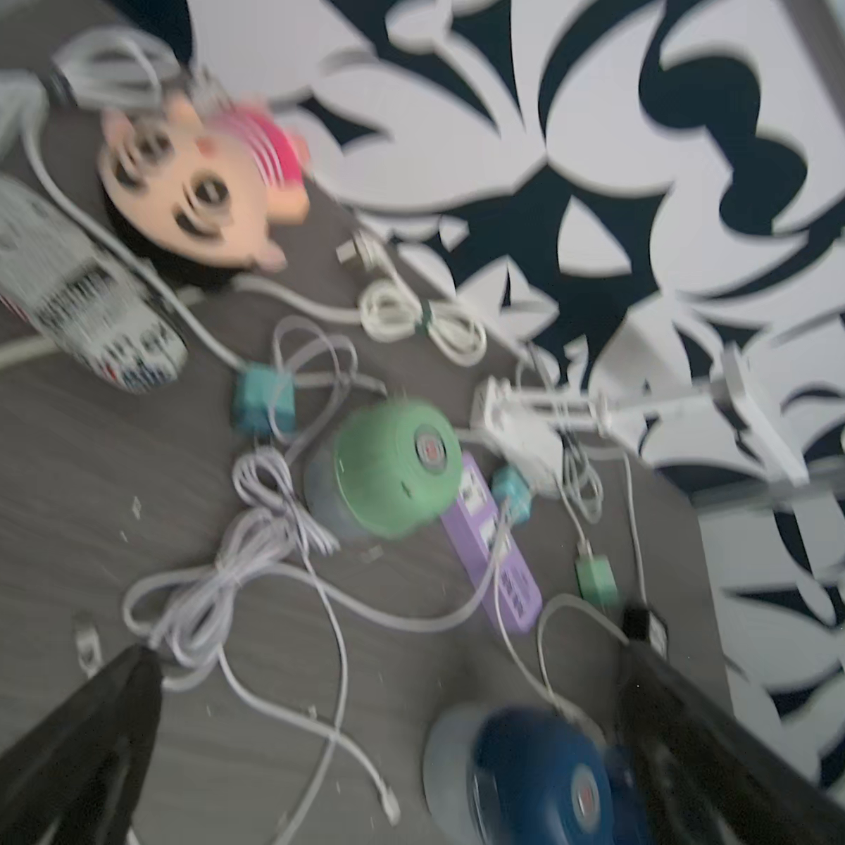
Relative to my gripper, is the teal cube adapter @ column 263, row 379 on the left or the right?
I'd say left.
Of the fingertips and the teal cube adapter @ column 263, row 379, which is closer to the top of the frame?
The teal cube adapter @ column 263, row 379 is nearer the top of the frame than the fingertips.
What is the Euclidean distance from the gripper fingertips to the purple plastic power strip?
Roughly 363 millimeters.
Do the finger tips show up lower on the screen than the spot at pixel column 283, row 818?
No.
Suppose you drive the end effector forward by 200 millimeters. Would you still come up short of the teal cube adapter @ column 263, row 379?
Yes.
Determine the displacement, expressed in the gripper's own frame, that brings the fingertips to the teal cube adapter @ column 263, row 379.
You'd move 87 millimeters left, 59 millimeters down and 271 millimeters forward.
